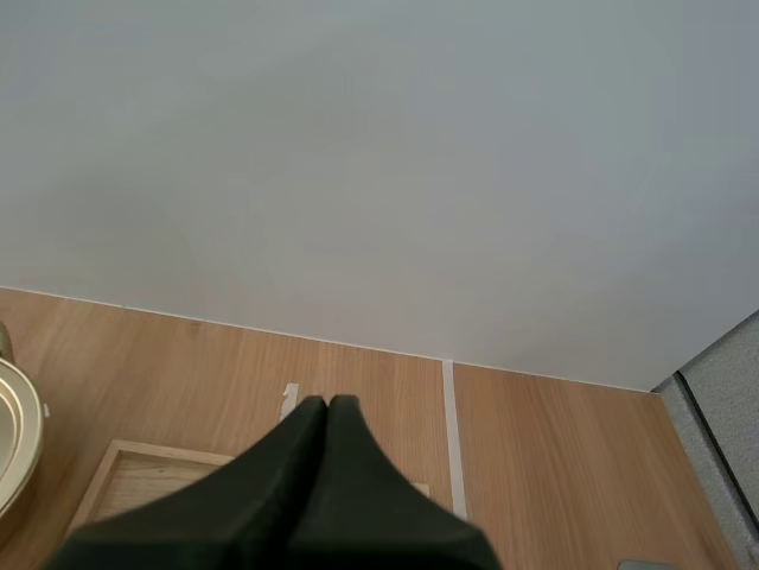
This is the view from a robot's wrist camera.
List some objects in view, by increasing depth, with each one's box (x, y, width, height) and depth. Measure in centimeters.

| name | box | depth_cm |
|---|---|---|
| gold metal pot | [0, 322, 44, 222] | 31.1 |
| wooden tray | [68, 439, 164, 94] | 35.8 |

